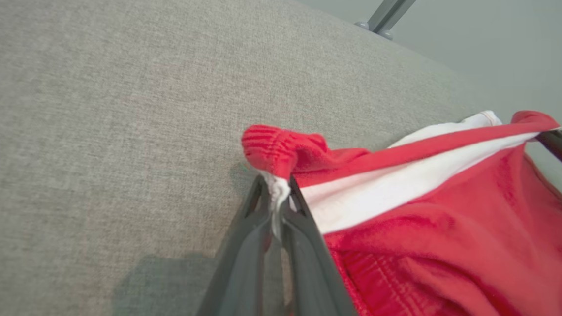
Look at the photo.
What depth does the camera see the surface at 378,13 at (cm)?
That's 55.4 cm.
Tell me the distance from the viewpoint to the surface at 179,67. Answer in cm.
Somewhere near 14.7 cm.
6 cm — is the surface at 129,232 closer than that to the camera?
no
From the camera's point of view, is the surface at 386,135 or the surface at 163,227 farther away?
The surface at 386,135 is further away.
